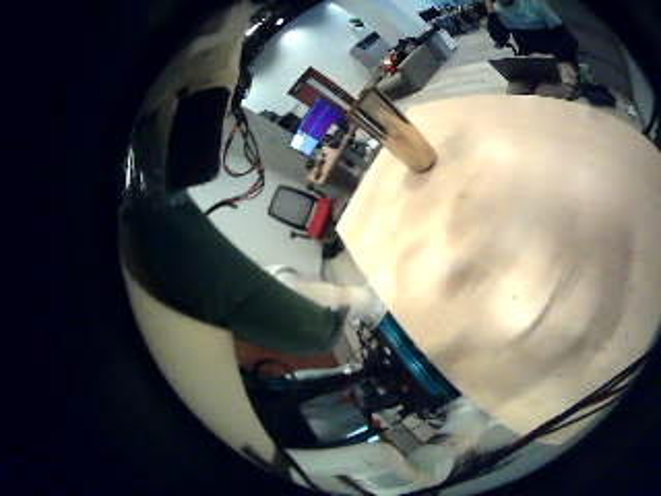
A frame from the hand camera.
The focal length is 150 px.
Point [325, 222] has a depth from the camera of 154.7 cm.
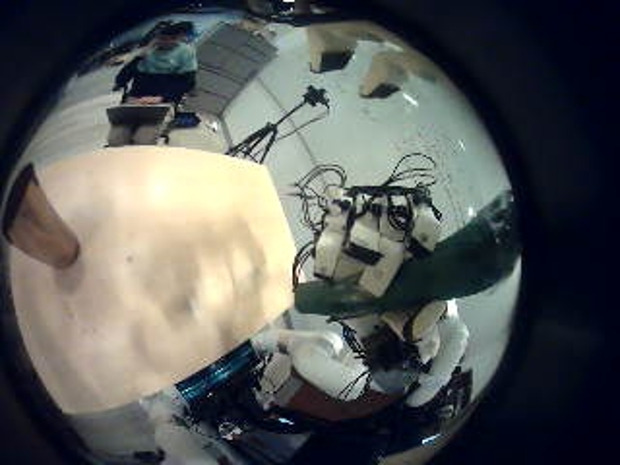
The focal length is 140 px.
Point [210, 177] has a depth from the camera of 50.9 cm.
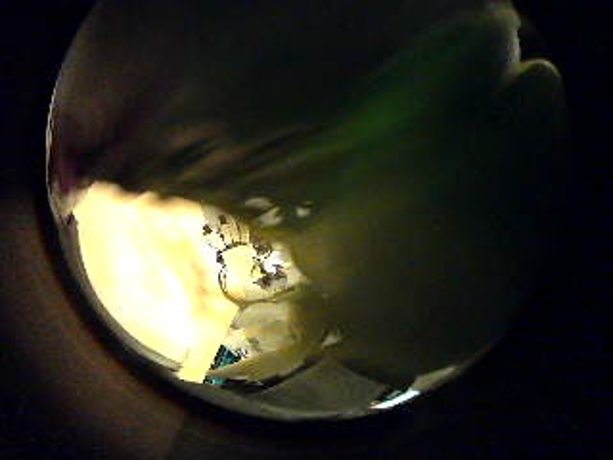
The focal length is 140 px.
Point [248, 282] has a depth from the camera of 24.8 cm.
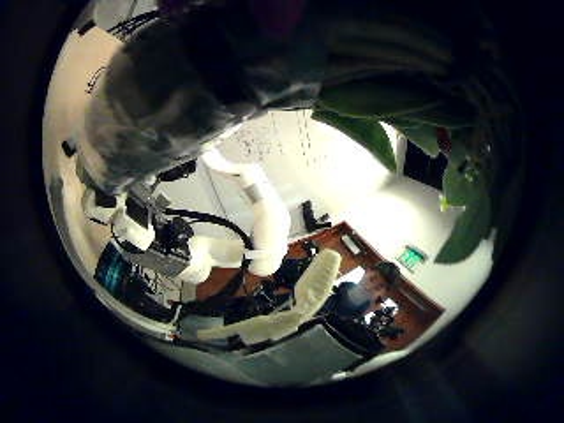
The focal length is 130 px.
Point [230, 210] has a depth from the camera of 114.6 cm.
